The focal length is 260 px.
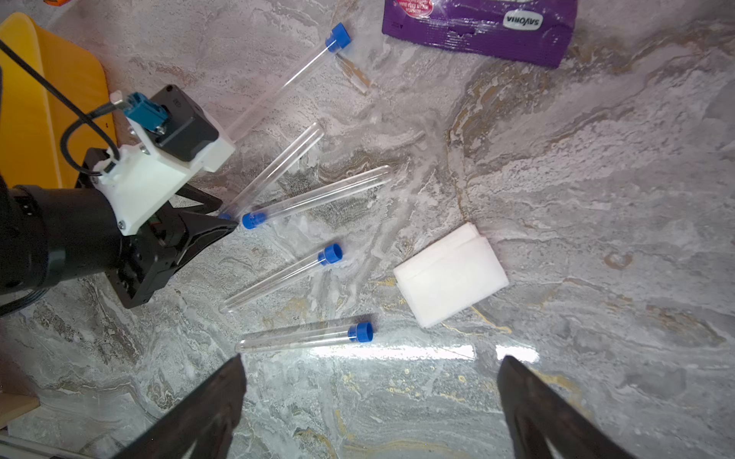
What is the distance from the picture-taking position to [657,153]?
0.545 feet

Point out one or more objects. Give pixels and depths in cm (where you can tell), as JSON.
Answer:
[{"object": "yellow tray", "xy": [35, 100]}, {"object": "white wipe", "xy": [448, 274], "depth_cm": 20.4}, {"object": "purple packet", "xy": [482, 32], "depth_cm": 18.5}]

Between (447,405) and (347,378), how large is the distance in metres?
0.093

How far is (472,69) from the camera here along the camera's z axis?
0.656 ft

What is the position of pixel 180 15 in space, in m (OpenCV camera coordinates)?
(-0.218, -0.227, 0.298)

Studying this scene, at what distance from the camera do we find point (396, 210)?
0.741ft

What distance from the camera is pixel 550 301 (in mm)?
190

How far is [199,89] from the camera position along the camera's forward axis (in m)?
0.294

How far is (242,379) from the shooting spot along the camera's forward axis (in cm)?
9.6

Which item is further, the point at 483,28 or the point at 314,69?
the point at 314,69

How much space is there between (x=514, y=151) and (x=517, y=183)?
23 millimetres

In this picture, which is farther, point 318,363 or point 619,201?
point 318,363

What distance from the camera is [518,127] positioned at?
19.2 centimetres

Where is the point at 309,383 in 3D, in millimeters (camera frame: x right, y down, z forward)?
(-59, 150, 262)

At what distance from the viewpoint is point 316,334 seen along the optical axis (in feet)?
0.839

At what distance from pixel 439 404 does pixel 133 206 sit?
0.273 meters

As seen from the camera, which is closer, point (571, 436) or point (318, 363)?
point (571, 436)

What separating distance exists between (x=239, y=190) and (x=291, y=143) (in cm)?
7.9
